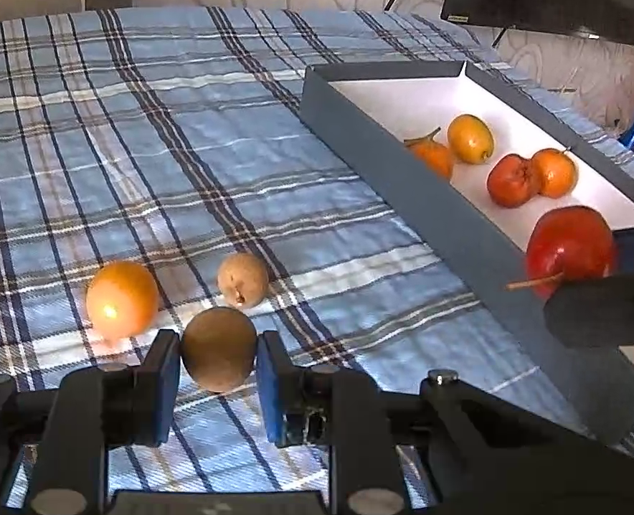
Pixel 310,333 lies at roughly 24.1 cm from the camera.
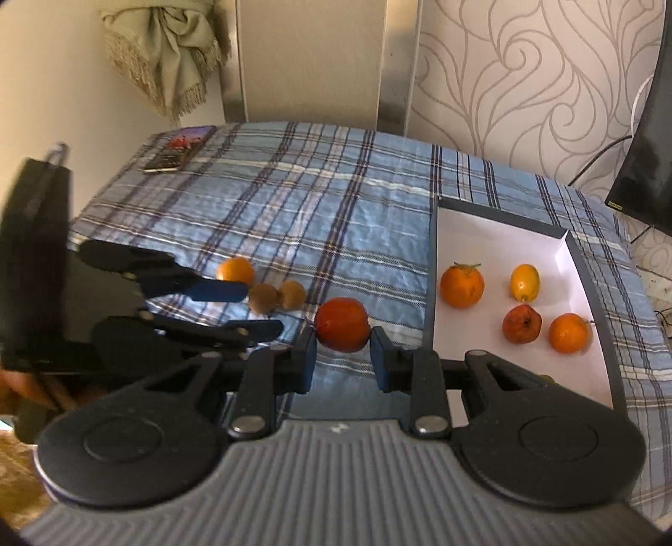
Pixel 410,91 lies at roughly 48.4 cm from the camera.
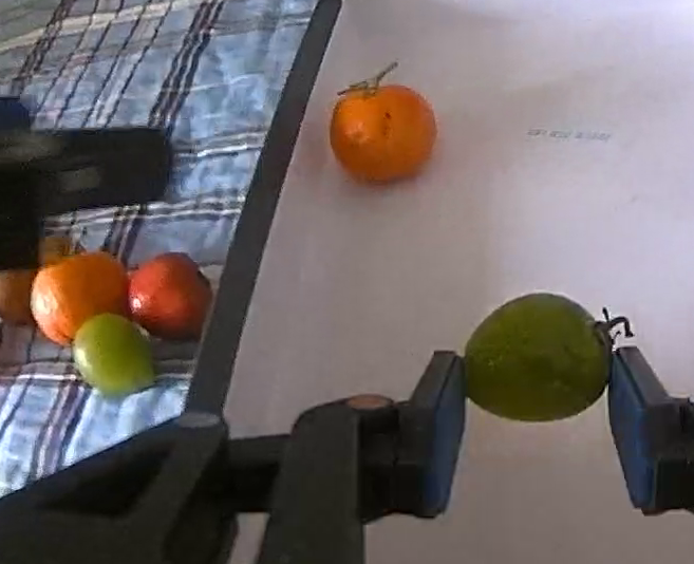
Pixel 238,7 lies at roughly 42.3 cm from the camera.
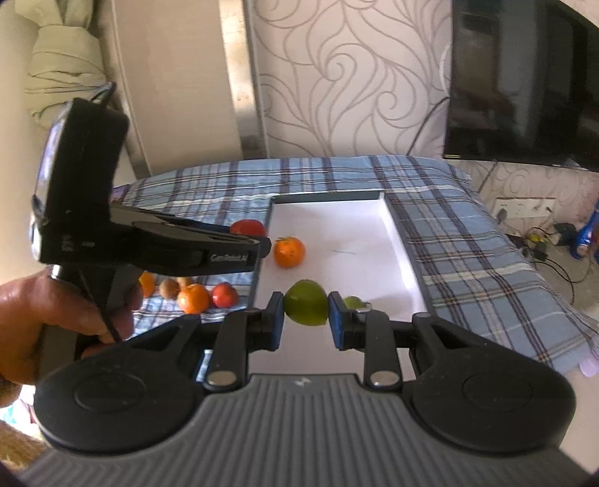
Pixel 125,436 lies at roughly 3.2 cm from the camera.
